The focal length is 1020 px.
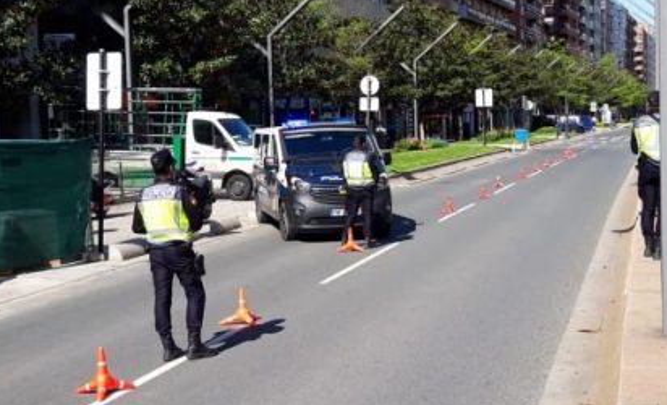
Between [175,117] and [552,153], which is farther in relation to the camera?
[552,153]

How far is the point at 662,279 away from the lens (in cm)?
815

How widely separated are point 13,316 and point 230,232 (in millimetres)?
8373

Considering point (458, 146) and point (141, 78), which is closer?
point (141, 78)

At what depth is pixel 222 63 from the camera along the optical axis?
34.9 m

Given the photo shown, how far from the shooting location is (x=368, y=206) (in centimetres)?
1586

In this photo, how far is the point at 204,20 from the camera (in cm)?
3496

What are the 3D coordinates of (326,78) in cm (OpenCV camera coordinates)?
(-33, -568, 4691)

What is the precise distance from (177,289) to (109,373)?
4775 mm

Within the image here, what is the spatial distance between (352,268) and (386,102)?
42.8 m

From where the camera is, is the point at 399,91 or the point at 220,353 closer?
the point at 220,353

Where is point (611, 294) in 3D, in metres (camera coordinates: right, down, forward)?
(3.05, 1.01, 11.26)

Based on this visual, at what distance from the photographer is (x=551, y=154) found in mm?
50441

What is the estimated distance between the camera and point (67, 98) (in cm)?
2816

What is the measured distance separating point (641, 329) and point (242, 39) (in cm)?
3035

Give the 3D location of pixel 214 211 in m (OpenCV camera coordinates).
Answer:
(-2.67, 0.20, 23.04)

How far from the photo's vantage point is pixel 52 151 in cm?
1508

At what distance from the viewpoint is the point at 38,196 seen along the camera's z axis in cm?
1468

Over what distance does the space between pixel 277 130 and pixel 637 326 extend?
11.2m

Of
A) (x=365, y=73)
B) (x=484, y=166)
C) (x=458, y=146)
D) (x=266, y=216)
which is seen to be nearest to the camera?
(x=266, y=216)

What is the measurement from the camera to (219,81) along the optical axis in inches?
1536

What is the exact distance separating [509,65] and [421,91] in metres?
25.2

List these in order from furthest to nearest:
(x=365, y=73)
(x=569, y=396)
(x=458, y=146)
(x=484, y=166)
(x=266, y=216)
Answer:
(x=458, y=146), (x=365, y=73), (x=484, y=166), (x=266, y=216), (x=569, y=396)
